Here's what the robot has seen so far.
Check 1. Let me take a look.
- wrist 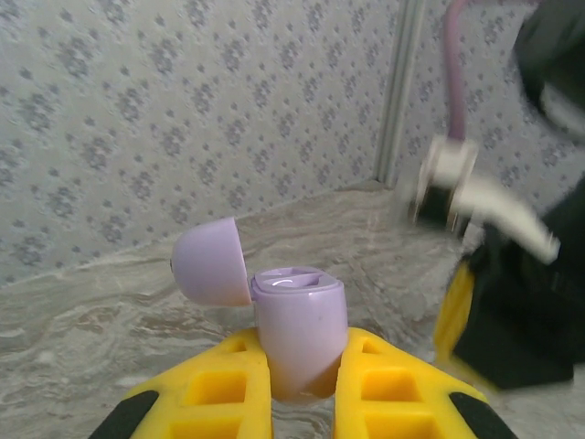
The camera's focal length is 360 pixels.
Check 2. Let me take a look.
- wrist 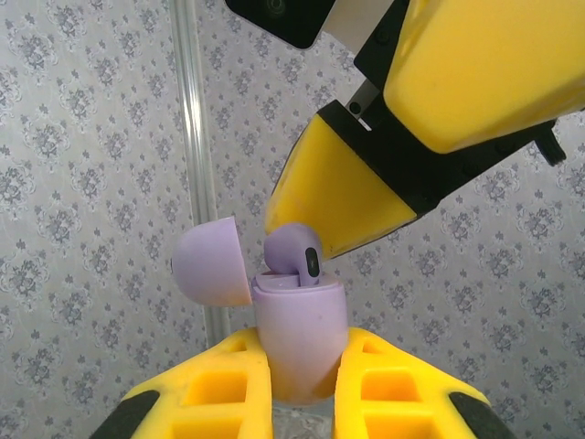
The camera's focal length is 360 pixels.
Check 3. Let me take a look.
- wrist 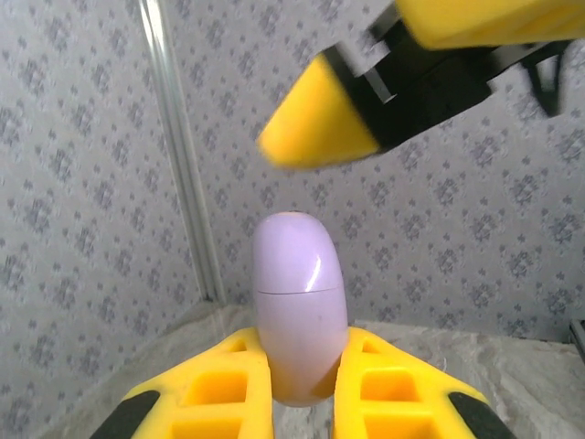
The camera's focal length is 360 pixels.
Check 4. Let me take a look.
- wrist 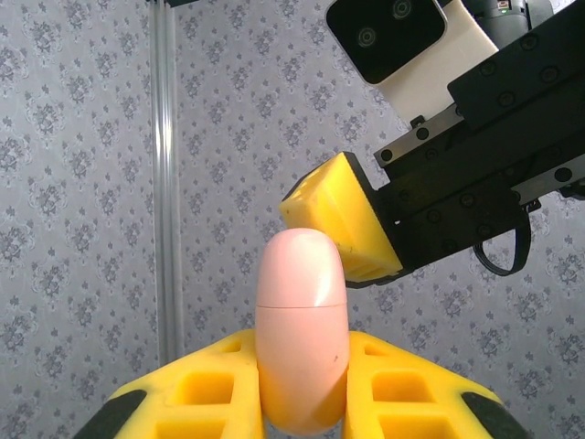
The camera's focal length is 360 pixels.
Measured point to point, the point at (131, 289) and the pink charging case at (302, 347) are 75.0 centimetres apart.
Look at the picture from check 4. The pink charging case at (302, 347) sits 6.8 centimetres from the camera.
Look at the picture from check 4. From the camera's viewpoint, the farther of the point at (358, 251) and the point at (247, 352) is the point at (358, 251).
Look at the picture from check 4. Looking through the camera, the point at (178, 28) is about 80.3 centimetres away.
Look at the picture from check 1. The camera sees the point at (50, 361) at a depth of 39.9 centimetres.
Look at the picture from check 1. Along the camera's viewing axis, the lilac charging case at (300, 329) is 7.3 centimetres out.
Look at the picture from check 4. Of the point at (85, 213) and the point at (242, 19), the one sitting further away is the point at (242, 19).
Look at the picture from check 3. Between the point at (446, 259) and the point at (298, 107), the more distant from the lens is the point at (446, 259).
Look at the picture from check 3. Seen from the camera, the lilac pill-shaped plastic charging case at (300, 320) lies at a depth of 7.2 centimetres.
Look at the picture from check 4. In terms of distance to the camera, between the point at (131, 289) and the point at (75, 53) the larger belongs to the point at (131, 289).
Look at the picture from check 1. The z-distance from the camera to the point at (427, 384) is 6.4 centimetres.
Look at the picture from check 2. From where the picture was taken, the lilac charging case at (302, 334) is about 7.3 centimetres away.
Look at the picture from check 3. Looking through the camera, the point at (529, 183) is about 56.1 centimetres away.
